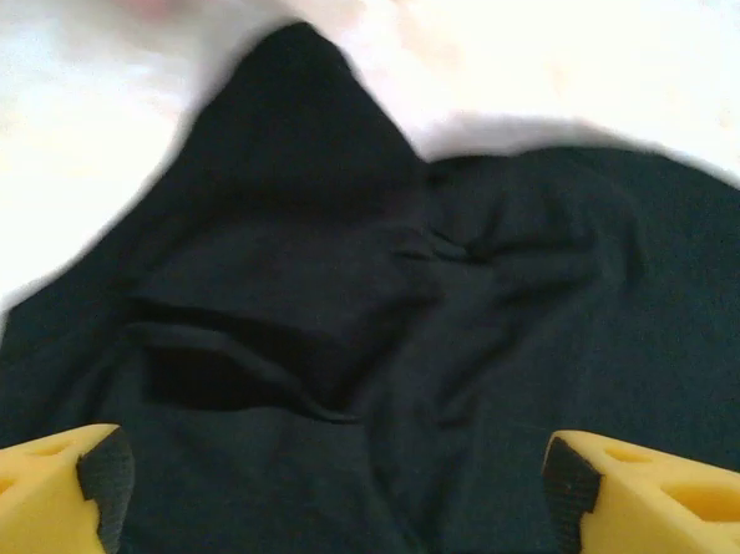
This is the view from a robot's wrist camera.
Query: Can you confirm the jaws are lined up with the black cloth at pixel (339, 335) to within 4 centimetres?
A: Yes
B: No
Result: B
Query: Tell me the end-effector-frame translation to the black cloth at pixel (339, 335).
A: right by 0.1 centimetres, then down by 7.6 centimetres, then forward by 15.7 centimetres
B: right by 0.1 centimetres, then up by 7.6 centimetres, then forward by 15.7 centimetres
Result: A
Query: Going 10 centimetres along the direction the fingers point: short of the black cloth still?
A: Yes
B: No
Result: A
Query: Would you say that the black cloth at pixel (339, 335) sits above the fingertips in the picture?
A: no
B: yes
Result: B
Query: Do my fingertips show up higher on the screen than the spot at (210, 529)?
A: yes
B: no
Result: A
